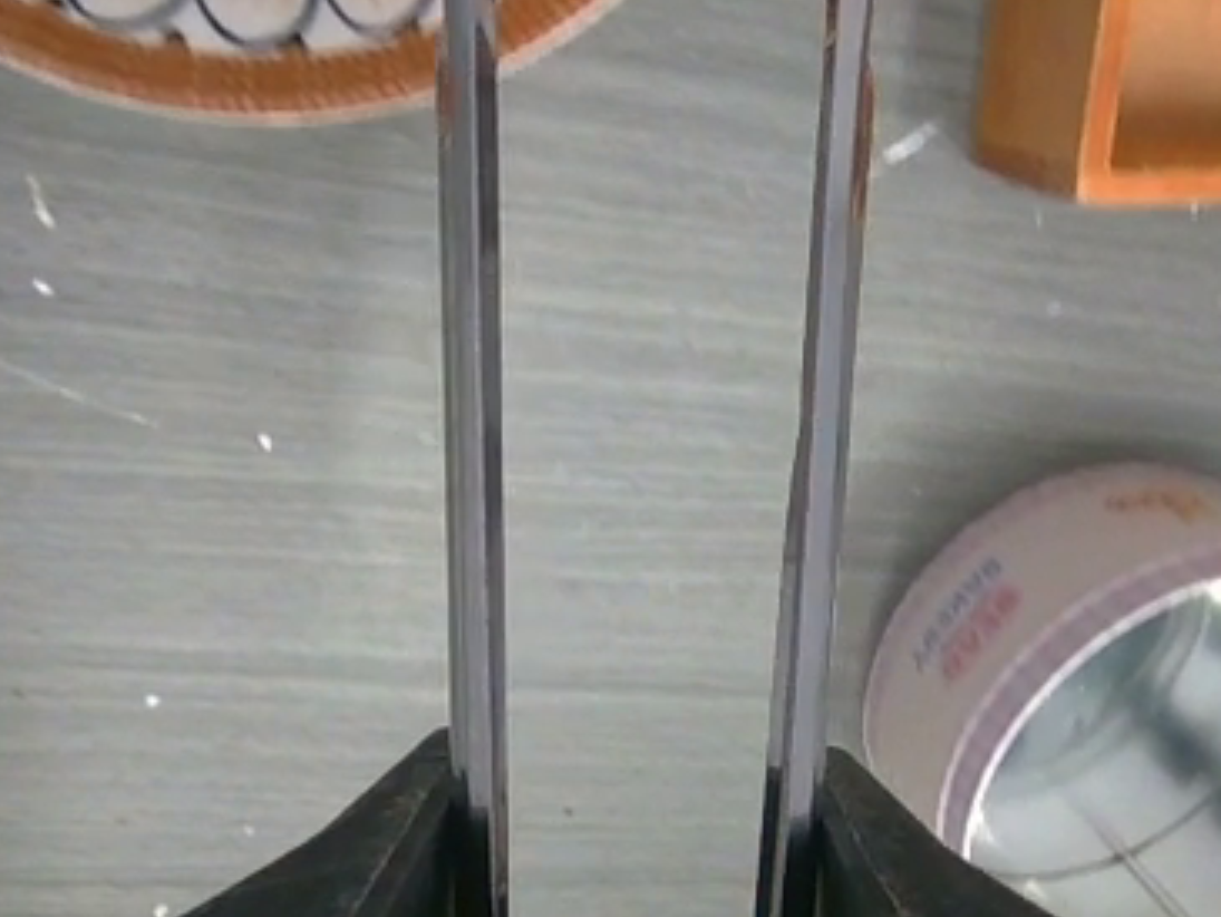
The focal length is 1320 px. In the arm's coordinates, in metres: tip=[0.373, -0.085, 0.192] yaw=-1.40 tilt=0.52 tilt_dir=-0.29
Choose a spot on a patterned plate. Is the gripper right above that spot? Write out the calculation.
Patterned plate: pixel (289, 18)
Where the gripper would land: (448, 383)
Gap right in the picture ≈ -0.029 m
Gap up in the picture ≈ 0.078 m
Picture right, in the arm's axes = (cos(yaw), sin(yaw)) = (cos(-1.40), sin(-1.40)) = (0.170, -0.985)
Picture up, in the arm's axes = (-sin(yaw), cos(yaw)) = (0.985, 0.170)
Move = gap right · picture right + gap up · picture up = -0.029 · (0.170, -0.985) + 0.078 · (0.985, 0.170) = (0.072, 0.042) m
Target = tip + move = (0.373, -0.085) + (0.072, 0.042) = (0.445, -0.043) m
Distance to move = √(0.072² + 0.042²) = 0.083 m
Lined up (within 0.02 m)? 0.083 ≥ 0.02, so no
